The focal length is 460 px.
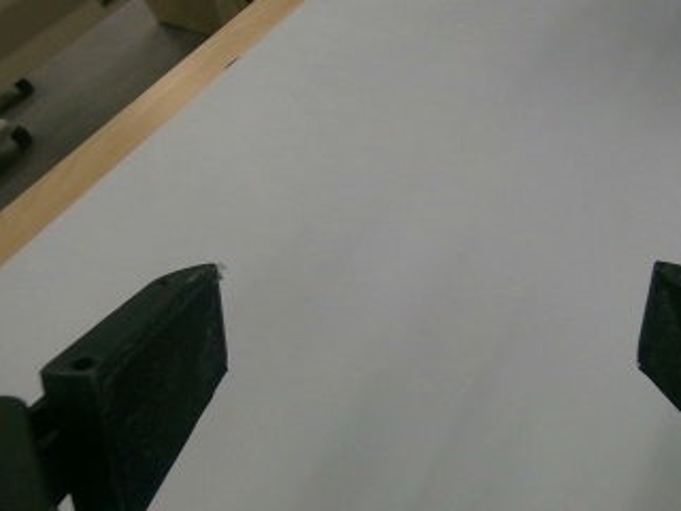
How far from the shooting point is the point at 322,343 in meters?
0.238

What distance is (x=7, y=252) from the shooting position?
1.237 ft

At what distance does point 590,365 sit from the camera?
0.194 m

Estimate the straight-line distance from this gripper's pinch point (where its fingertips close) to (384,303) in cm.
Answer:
13.0

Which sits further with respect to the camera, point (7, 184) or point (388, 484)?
point (7, 184)

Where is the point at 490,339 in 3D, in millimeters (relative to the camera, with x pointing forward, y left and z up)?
(213, -71, -40)

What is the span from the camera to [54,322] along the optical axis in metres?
0.299

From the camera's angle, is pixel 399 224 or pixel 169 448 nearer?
pixel 169 448

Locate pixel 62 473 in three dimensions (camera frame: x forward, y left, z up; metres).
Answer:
(0.064, 0.036, -0.029)

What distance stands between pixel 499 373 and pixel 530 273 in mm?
55

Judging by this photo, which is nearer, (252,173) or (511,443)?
(511,443)

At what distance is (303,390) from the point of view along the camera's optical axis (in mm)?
227

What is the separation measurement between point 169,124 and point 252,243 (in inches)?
6.45

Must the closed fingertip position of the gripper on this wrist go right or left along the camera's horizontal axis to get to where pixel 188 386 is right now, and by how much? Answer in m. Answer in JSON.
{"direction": "left", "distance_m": 0.046}

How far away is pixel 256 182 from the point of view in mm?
319

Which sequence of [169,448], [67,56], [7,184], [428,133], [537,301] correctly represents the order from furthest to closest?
[67,56]
[7,184]
[428,133]
[537,301]
[169,448]

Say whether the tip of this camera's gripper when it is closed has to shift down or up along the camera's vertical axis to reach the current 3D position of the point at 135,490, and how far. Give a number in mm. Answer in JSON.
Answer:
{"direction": "down", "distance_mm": 27}

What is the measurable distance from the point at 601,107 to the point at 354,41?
20.6cm

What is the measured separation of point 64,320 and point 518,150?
298 millimetres

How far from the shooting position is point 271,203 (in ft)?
0.997

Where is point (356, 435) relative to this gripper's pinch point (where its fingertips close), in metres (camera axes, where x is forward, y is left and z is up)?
(0.096, 0.013, -0.075)

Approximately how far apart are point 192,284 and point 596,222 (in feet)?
0.712

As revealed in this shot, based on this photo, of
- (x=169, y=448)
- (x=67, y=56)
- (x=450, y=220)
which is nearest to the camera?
(x=169, y=448)

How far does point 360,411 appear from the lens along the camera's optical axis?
0.213m

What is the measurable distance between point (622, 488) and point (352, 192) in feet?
0.668

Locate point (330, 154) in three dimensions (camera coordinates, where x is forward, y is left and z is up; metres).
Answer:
(0.314, 0.006, 0.069)

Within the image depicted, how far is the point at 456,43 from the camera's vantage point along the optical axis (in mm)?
346
